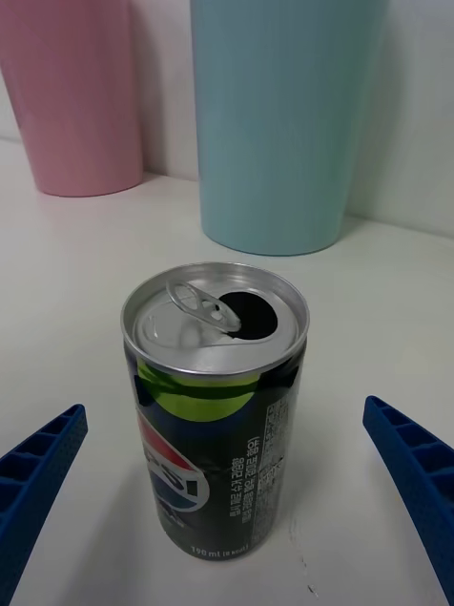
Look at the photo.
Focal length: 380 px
does point (432, 333) sit further than 12 cm away from the lens

yes

I need to know which is nearer the camera, point (363, 472) or the pink bin near (74, 94).

point (363, 472)

Could you figure out which of point (406, 202) and the light blue bin near (285, 120) is farther away?

point (406, 202)

Point (21, 347) further away than point (233, 436)?

yes

